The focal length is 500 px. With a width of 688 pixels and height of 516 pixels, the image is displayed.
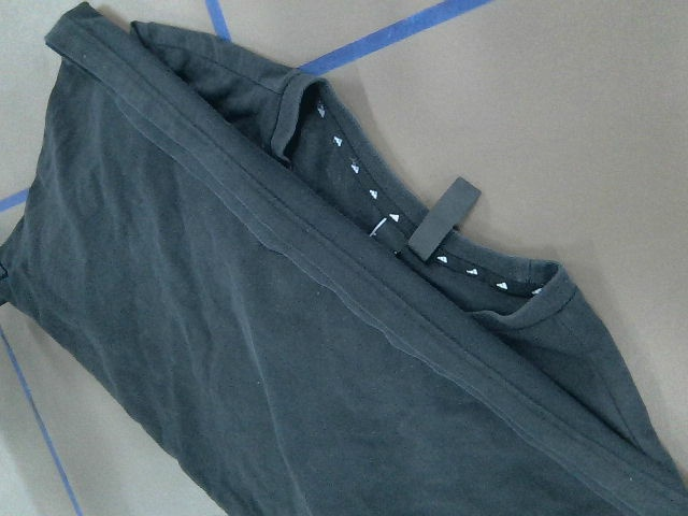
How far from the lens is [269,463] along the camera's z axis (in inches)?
16.32

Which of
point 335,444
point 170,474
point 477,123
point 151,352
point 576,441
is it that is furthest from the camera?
point 170,474

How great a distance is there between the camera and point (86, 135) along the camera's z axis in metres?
0.40

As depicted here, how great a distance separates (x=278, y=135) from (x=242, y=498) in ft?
1.04

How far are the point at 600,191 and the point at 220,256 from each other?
10.17 inches

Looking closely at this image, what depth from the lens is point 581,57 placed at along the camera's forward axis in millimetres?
245

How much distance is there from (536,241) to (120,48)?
31.6cm

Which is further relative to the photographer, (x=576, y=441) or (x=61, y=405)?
(x=61, y=405)

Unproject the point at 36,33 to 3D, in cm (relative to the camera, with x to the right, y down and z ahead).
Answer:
(-24.8, -17.9, 39.7)

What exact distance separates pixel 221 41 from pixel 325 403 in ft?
0.87

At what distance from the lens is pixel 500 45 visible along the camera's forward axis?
10.19 inches

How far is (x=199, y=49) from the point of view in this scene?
338 mm

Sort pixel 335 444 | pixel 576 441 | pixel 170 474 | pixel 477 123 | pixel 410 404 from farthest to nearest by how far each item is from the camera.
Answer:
1. pixel 170 474
2. pixel 335 444
3. pixel 410 404
4. pixel 576 441
5. pixel 477 123

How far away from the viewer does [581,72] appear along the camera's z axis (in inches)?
9.70

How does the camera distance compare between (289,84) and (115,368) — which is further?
(115,368)

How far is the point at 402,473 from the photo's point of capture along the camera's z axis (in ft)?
1.18

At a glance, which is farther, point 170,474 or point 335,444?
point 170,474

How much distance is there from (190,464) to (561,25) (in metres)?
0.45

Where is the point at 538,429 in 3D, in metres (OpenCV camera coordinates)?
(0.119, 0.107, 0.307)

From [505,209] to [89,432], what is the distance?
0.47 metres

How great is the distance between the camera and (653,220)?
252mm

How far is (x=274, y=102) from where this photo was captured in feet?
1.06

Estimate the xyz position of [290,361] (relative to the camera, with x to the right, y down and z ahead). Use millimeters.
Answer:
(-41, 79, 375)
